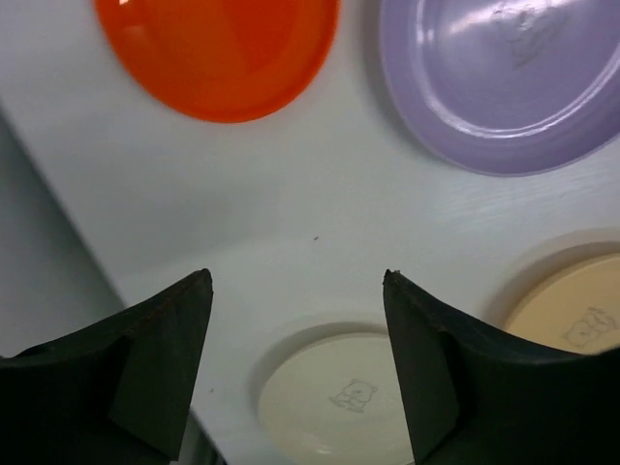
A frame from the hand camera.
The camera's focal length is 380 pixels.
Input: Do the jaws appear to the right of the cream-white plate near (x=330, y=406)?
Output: no
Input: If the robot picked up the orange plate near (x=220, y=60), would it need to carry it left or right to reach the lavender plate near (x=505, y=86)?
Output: right
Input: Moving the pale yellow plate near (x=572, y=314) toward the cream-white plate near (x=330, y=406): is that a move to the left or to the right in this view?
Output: left
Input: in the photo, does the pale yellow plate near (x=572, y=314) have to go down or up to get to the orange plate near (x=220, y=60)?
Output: up
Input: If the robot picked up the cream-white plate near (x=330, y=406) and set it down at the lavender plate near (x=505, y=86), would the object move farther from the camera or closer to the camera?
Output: closer
